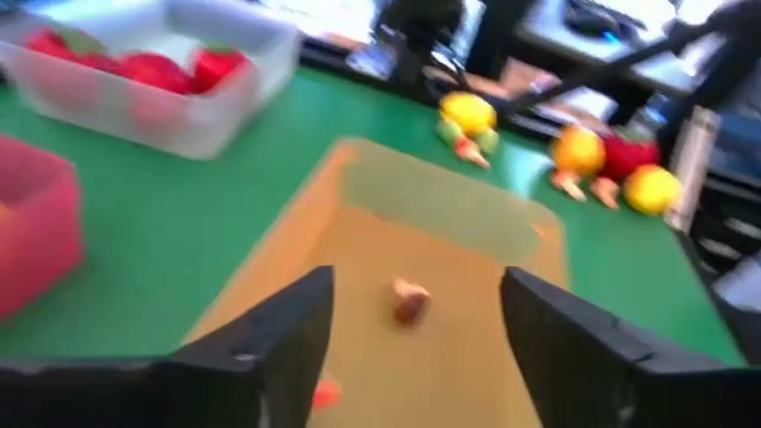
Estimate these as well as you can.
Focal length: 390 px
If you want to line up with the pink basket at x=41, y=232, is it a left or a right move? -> Left, no doubt.
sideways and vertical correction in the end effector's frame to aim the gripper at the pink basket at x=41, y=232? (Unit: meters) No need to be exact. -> You'd move 0.21 m left and 0.03 m down.
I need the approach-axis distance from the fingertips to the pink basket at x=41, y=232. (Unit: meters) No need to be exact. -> 0.10 m in the pointing direction.
